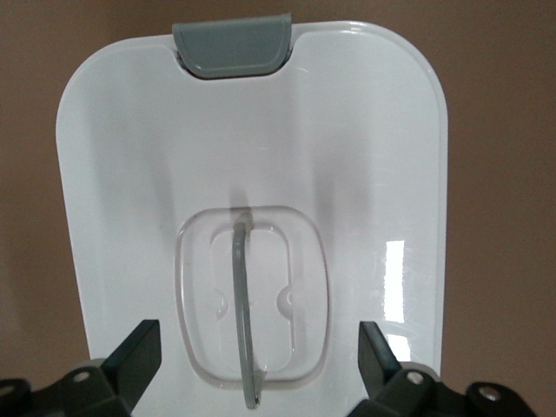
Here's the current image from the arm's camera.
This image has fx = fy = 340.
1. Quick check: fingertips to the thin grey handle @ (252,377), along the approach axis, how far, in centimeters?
4.3 cm forward.
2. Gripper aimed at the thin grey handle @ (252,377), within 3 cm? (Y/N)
N
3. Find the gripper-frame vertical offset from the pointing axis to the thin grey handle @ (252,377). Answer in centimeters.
4.6 cm down.
